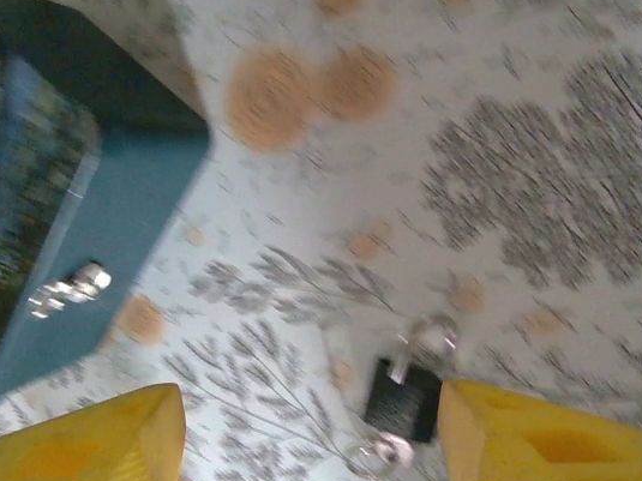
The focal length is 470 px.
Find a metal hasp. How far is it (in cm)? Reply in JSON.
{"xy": [90, 280], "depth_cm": 21.5}
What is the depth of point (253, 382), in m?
0.239
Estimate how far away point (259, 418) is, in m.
0.240
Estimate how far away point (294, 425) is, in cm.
23.2
